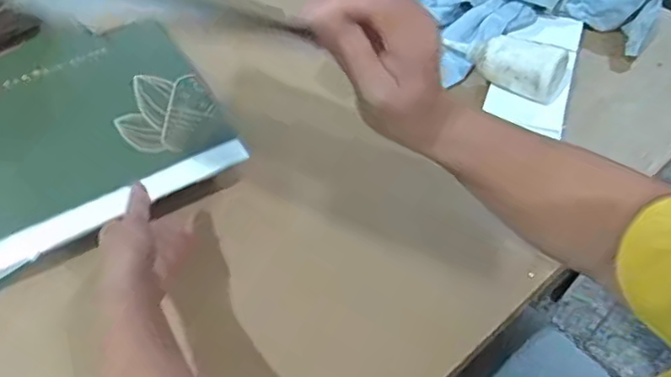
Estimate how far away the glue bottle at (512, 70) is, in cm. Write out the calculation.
Opposite edges: (467, 53), (563, 85)
Physical size ≈ 12.4 cm
Apparent size = √((563 − 467)² + (85 − 53)²) = 101 px
Focal length ≈ 590 px
Distance from the camera = focal length × physical size / apparent size = 590 × 12.4 / 101 = 72.4 cm
